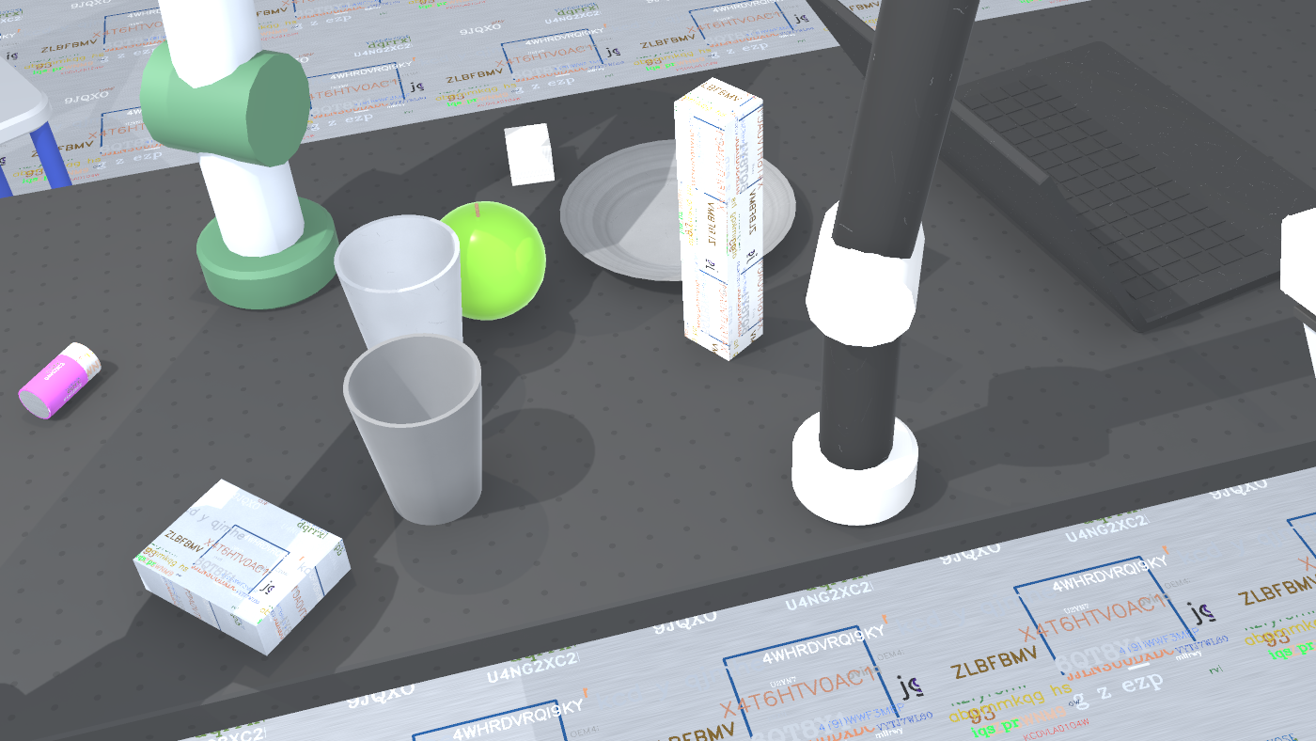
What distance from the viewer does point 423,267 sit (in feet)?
3.206

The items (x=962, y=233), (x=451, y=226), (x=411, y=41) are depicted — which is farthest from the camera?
(x=411, y=41)

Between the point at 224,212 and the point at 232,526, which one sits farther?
the point at 224,212

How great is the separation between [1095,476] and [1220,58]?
51.1 cm

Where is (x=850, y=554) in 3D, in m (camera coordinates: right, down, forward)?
(0.114, 0.109, 0.875)

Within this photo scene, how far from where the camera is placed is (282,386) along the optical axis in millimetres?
999

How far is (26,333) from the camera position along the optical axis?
1053 mm

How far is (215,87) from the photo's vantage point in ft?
3.129

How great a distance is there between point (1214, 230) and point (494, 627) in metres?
0.586

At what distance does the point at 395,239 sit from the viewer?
96.4 cm

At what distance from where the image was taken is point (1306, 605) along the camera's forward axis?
184.4 centimetres

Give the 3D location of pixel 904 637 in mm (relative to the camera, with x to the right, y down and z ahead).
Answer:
(306, 330, 1837)

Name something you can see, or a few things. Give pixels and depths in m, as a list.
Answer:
- box [720,214]: 0.916 m
- cup [430,450]: 0.846 m

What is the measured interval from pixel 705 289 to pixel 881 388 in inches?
7.13

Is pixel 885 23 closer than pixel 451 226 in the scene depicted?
Yes

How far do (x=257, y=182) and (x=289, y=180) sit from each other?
1.17 inches

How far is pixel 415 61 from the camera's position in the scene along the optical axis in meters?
2.898

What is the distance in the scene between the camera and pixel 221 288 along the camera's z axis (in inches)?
41.35
